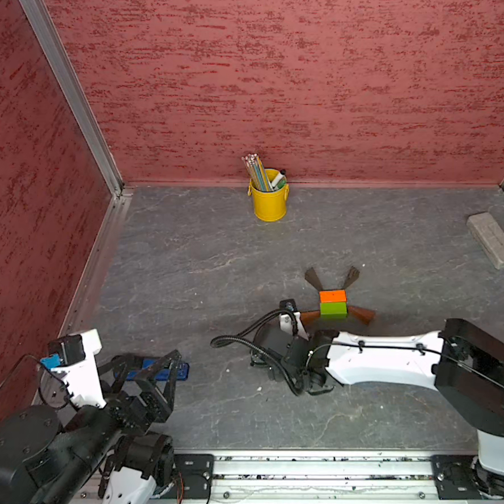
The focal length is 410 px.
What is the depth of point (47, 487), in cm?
39.8
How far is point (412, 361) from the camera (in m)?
0.52
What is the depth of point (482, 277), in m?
1.04
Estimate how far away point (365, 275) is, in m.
1.04
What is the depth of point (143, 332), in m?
0.94
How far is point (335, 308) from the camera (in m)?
0.95
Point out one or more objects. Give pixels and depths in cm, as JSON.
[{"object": "dark triangle block", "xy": [311, 275], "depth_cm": 101.3}, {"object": "orange rectangular block", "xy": [326, 296], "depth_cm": 97.0}, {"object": "aluminium front rail", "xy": [238, 478], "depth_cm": 76.5}, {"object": "grey marbled pencil case", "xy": [488, 234], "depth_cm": 108.6}, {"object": "yellow metal pencil bucket", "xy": [270, 206], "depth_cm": 111.9}]
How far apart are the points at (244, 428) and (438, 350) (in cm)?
48.9
